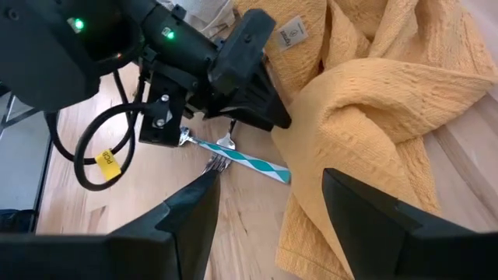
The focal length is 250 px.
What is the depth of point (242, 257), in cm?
25.5
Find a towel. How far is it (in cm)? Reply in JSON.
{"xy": [390, 68], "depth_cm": 19.8}
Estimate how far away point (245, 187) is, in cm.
28.5
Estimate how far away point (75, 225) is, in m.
0.359
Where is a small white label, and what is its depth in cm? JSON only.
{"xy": [291, 33], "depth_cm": 24.3}
